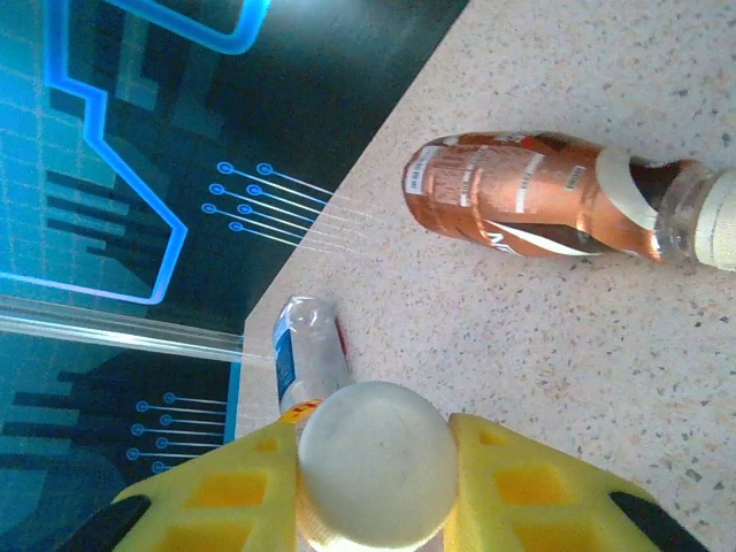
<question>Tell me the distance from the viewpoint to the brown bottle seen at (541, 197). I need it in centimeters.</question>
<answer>Approx. 18.2 centimeters.</answer>
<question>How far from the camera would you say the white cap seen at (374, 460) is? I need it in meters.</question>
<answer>Approx. 0.078 meters.</answer>
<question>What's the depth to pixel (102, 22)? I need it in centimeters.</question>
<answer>Approx. 36.2 centimeters.</answer>
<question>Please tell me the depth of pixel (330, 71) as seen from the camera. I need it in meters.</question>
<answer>Approx. 0.407 meters.</answer>
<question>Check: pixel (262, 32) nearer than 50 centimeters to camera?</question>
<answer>Yes.</answer>
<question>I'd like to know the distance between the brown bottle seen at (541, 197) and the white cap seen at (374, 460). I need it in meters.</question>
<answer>Approx. 0.141 meters.</answer>
